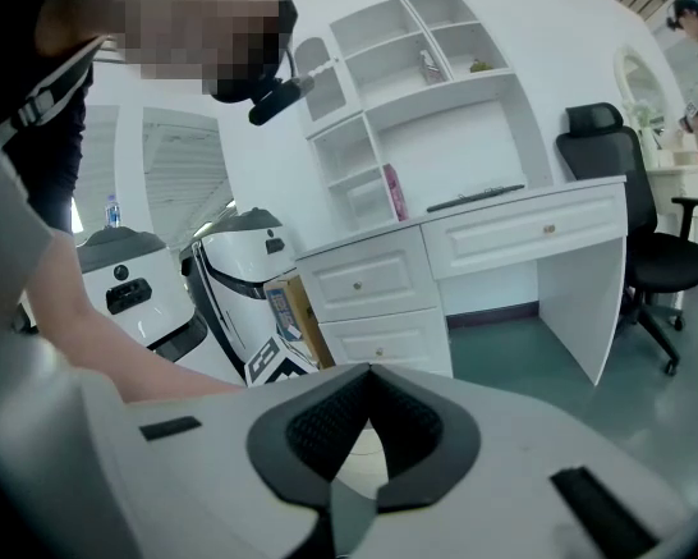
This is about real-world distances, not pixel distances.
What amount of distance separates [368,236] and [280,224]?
99.6 cm

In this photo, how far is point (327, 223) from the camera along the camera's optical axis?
4.198 feet

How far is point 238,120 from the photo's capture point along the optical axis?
1.328 meters

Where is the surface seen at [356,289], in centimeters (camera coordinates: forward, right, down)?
(54.8, 2.0, 3.0)

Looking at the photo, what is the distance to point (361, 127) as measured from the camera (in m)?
0.776

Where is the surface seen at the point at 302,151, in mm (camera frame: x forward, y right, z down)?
(1168, -343, -885)

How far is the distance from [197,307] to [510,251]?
5.348 ft

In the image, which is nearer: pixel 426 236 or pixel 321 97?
pixel 426 236

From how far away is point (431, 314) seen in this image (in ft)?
1.609

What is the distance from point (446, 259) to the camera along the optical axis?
0.429 metres

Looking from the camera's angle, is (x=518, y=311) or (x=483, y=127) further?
(x=518, y=311)

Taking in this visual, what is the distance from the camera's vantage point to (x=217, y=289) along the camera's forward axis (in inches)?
38.99

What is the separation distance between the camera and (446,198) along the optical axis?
0.902m

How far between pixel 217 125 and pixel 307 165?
1577mm

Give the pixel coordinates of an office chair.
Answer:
(644,241)

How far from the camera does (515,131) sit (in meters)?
0.584

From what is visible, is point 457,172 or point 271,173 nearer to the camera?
point 457,172

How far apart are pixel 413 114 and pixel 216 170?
3.701m
